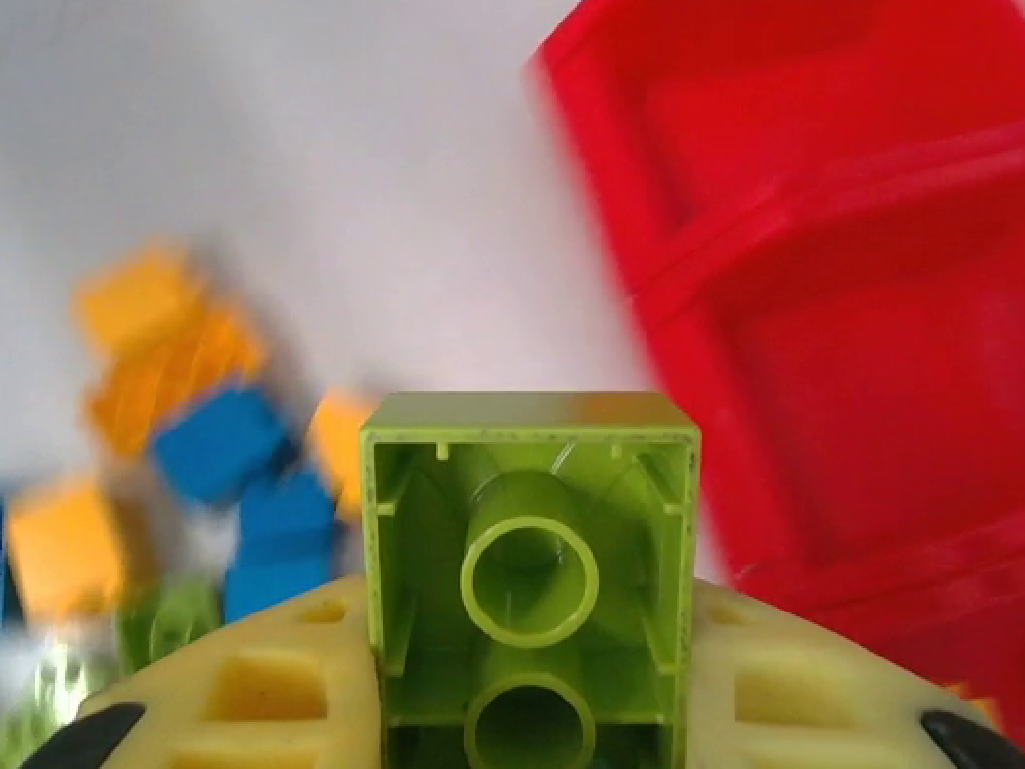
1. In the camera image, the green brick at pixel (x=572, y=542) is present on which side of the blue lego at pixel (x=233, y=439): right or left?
Right
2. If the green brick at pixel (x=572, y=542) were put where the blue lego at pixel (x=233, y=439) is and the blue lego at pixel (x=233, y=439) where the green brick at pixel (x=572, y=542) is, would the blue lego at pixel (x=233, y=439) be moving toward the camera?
Yes
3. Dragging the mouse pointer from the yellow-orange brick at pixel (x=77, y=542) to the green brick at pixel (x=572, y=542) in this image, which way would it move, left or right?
Right
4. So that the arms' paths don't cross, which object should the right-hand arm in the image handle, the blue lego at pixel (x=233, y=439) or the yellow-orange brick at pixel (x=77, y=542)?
The blue lego
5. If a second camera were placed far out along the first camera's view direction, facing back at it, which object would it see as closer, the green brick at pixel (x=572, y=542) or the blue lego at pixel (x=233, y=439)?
The blue lego
